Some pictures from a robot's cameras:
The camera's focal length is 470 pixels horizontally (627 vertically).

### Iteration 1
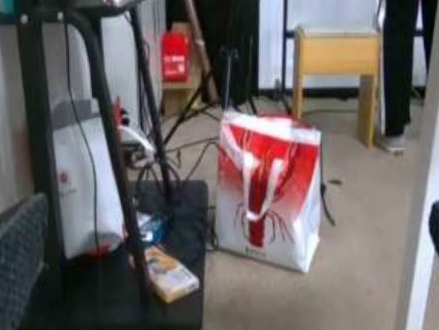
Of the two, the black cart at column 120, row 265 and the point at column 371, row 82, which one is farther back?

Of the black cart at column 120, row 265 and the point at column 371, row 82, the one farther from the camera is the point at column 371, row 82.

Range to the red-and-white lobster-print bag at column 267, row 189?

Measured from the camera, the red-and-white lobster-print bag at column 267, row 189 is 4.3 ft away.

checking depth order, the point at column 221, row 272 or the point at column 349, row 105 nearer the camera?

Comparing the point at column 221, row 272 with the point at column 349, row 105, the nearer to the camera is the point at column 221, row 272.


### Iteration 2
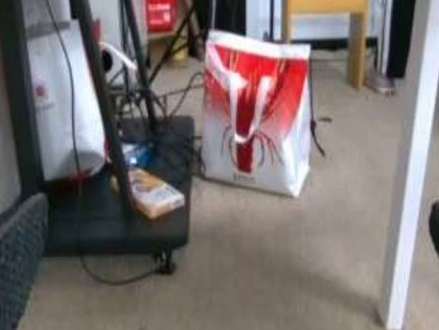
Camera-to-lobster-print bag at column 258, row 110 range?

The lobster-print bag at column 258, row 110 appears at a camera distance of 4.1 ft.

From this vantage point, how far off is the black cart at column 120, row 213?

Measured from the camera, the black cart at column 120, row 213 is 3.5 ft away.

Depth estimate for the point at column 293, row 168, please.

Looking through the camera, the point at column 293, row 168 is about 4.3 ft away.


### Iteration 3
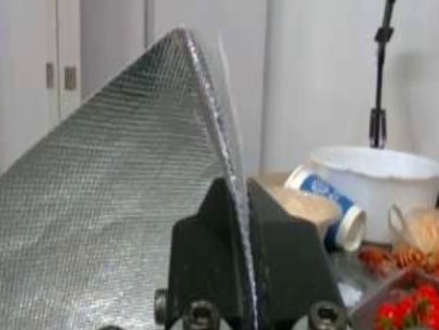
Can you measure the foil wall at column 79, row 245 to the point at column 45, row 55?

distance from the foil wall at column 79, row 245 to the point at column 45, row 55 is roughly 3.2 ft

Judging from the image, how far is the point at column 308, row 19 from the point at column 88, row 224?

The segment joining the point at column 308, row 19 and the point at column 88, row 224 has a length of 4.2 ft.

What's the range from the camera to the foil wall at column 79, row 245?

The distance from the camera to the foil wall at column 79, row 245 is 0.6 ft.

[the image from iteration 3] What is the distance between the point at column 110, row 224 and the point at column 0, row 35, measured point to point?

Taking depth into account, the point at column 110, row 224 and the point at column 0, row 35 are 3.7 ft apart.

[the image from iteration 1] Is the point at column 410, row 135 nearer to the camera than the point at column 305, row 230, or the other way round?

Of the point at column 305, row 230 and the point at column 410, row 135, nearest the camera position is the point at column 305, row 230.

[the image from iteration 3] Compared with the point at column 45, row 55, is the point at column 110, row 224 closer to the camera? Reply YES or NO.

YES

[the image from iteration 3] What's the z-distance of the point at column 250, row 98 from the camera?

Along the camera's viewing axis, the point at column 250, row 98 is 5.0 ft out.

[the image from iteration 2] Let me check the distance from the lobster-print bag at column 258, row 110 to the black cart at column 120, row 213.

Measured in 3D, the distance from the lobster-print bag at column 258, row 110 to the black cart at column 120, row 213 is 1.4 ft.

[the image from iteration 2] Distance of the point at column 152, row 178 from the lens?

The point at column 152, row 178 sits 3.8 ft from the camera.

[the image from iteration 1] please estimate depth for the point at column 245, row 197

From where the picture was taken, the point at column 245, row 197 is about 4.4 ft away.

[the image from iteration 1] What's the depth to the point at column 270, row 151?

From where the picture was taken, the point at column 270, row 151 is about 4.3 ft away.

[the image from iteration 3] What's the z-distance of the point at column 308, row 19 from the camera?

The point at column 308, row 19 appears at a camera distance of 4.5 ft.

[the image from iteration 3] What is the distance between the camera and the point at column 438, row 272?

Relative to the camera, the point at column 438, row 272 sits at a depth of 2.0 ft.

